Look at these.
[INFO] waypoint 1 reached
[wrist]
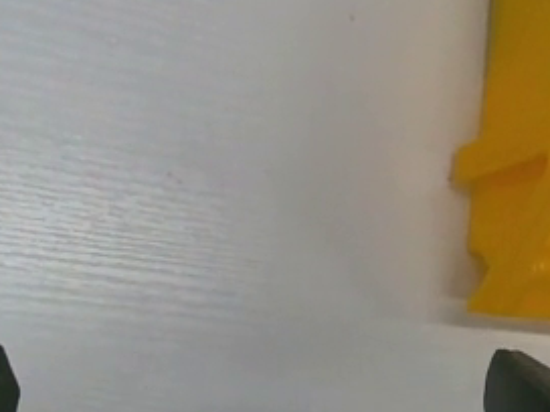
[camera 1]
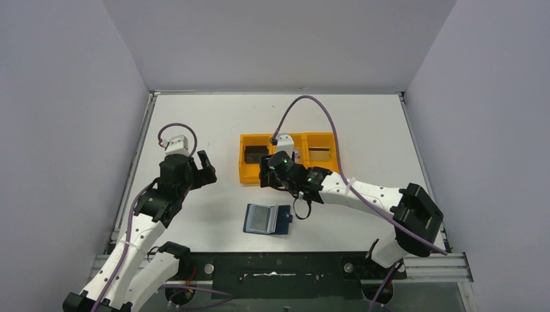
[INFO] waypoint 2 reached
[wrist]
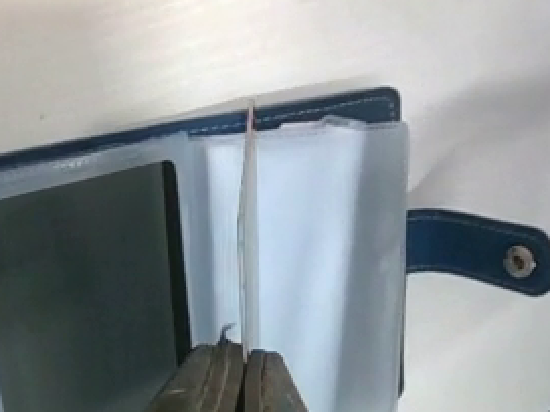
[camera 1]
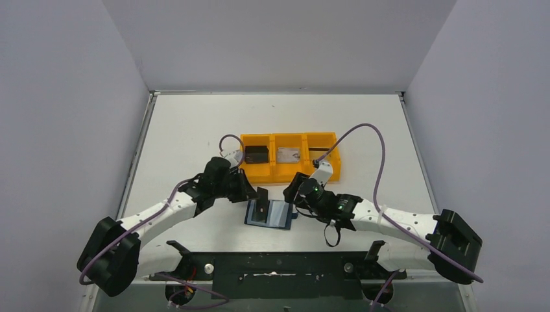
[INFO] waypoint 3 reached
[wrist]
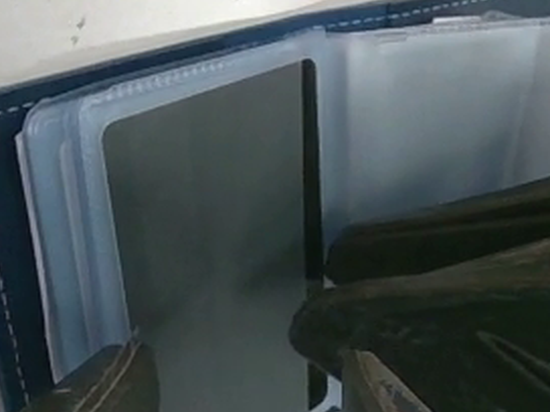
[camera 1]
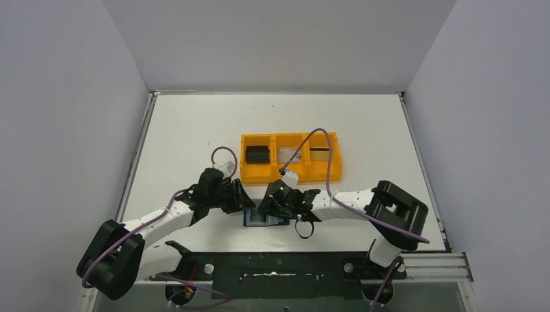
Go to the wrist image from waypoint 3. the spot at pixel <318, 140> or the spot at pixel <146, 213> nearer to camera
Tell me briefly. The spot at pixel <146, 213> is nearer.
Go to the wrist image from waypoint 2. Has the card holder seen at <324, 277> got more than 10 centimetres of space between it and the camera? yes
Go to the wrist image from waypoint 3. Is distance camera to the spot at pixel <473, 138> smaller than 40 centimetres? yes
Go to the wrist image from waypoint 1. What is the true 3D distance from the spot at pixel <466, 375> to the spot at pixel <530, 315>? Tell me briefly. Somewhere around 3.5 centimetres.
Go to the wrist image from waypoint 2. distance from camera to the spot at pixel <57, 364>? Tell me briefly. The depth is 20.2 centimetres.
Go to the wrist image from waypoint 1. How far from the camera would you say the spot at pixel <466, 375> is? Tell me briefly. 32.8 centimetres, roughly.
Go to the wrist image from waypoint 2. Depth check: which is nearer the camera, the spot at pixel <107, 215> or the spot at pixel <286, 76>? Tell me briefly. The spot at pixel <107, 215> is nearer.
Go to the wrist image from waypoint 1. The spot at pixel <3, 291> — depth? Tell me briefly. 29.1 centimetres or so.
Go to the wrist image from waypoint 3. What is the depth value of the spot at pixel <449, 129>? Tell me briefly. The camera is 20.9 centimetres from the spot at pixel <449, 129>.
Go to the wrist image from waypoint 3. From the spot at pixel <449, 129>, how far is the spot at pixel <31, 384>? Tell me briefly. Close to 11.1 centimetres.
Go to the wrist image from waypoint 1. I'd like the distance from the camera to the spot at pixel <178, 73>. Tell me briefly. It's 31.8 centimetres away.
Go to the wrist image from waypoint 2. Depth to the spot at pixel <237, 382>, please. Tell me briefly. Depth: 12.0 centimetres.
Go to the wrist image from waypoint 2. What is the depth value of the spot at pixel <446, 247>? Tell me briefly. 27.1 centimetres from the camera.
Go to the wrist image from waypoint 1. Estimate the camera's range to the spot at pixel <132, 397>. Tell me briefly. Estimated at 29.6 centimetres.
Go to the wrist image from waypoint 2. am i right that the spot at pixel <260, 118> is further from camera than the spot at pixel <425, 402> no
